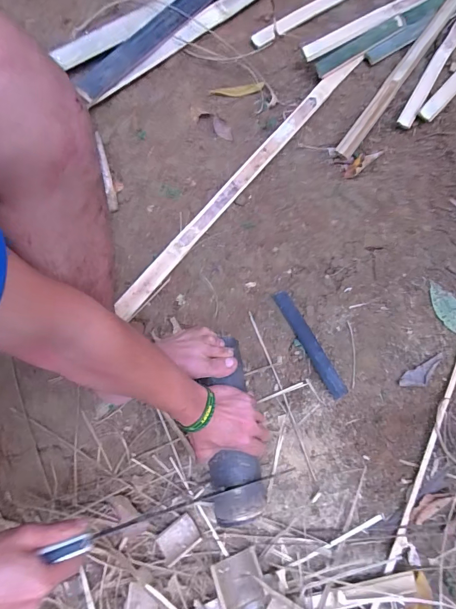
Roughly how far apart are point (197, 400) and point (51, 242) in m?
0.261

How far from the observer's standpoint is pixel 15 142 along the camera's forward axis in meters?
0.240

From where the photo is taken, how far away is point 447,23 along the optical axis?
0.757 metres

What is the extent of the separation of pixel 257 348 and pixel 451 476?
0.377 m

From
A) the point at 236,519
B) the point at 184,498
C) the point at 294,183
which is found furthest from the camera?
the point at 294,183

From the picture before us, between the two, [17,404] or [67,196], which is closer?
[67,196]

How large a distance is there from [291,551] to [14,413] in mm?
506

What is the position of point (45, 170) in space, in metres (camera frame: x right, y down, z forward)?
(-0.126, -0.093, 0.265)

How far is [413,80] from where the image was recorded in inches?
28.58

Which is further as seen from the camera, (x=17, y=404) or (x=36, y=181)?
(x=17, y=404)

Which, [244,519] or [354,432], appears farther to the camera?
[354,432]

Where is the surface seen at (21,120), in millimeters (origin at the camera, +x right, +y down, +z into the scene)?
(-125, -112, 235)

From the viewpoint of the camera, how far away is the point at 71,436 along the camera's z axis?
0.616 m

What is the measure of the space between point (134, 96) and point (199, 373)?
0.620m

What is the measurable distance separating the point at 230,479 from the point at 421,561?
319 millimetres

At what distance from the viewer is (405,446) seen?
21.80 inches

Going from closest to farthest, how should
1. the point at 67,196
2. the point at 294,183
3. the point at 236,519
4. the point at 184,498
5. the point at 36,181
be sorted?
the point at 36,181, the point at 67,196, the point at 236,519, the point at 184,498, the point at 294,183

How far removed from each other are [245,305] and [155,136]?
0.409m

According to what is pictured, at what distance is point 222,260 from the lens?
684mm

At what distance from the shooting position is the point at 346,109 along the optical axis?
724 millimetres

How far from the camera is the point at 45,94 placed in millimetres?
244

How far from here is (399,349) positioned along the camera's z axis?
1.943 ft

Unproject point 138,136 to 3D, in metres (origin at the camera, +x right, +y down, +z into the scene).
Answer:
(-0.180, -0.349, 0.775)
